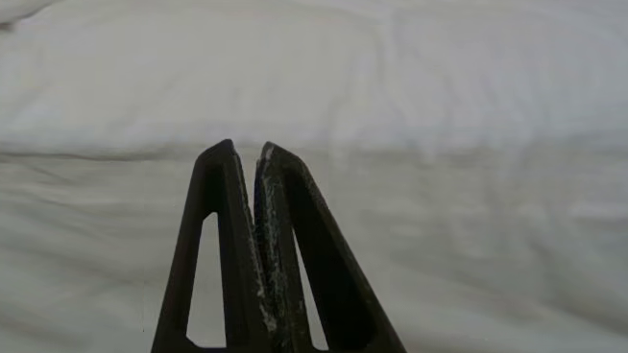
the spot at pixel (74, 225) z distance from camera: 43.3 centimetres
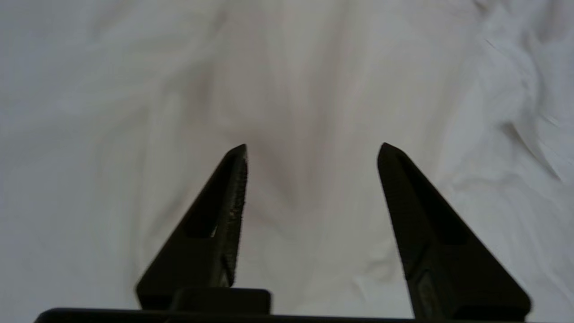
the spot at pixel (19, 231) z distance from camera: 22.9 centimetres
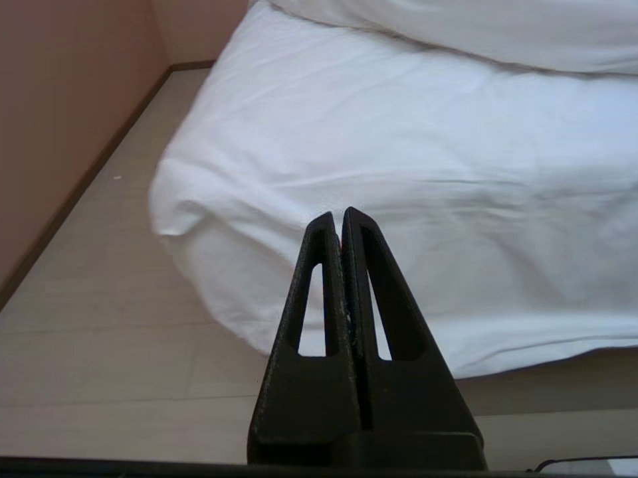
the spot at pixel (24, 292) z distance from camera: 113.4 centimetres
